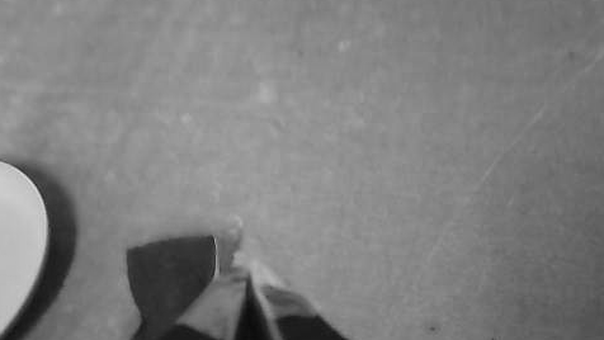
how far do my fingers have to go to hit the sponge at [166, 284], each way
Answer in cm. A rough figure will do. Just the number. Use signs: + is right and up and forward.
[-6, -15, 22]
